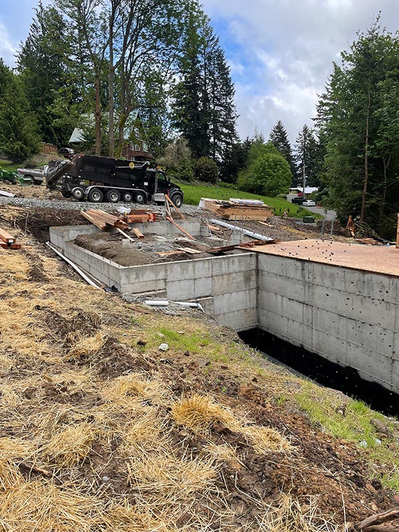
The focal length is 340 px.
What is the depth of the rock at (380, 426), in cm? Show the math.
Endpoints: (374, 418), (388, 436)
Physical span ≈ 29.7 cm
Apparent span = √((388 − 374)² + (436 − 418)²) = 23 px
Depth = focal length × physical span ÷ apparent span = 340 × 29.7 ÷ 23 = 439.0 cm
